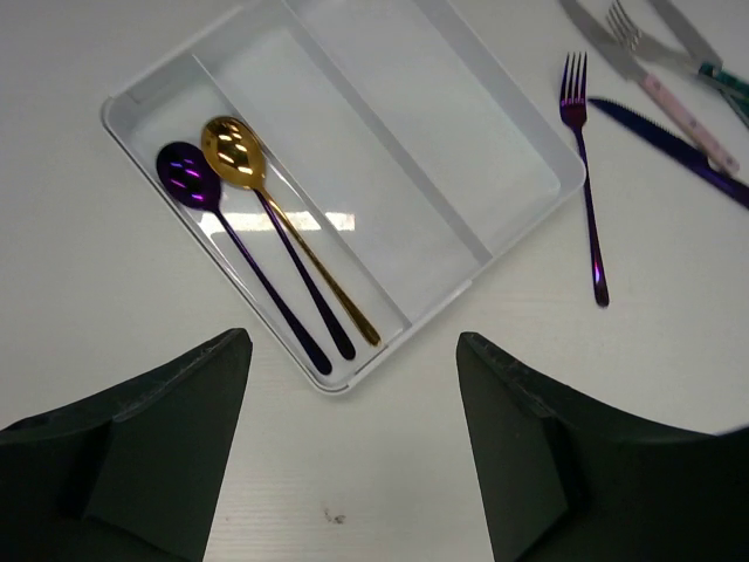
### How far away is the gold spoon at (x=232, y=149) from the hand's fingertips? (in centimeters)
23.9 centimeters

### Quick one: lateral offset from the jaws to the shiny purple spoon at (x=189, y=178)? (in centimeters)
12.9 centimeters left

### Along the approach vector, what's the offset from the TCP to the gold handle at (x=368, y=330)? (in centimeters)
12.1 centimeters

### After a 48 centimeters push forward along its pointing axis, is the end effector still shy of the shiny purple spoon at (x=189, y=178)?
no

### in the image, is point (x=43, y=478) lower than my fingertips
yes

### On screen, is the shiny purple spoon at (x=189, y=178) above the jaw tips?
yes

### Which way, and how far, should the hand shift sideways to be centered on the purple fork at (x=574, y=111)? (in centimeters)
18.0 centimeters right

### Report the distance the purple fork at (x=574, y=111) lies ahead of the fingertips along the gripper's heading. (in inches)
11.2 inches

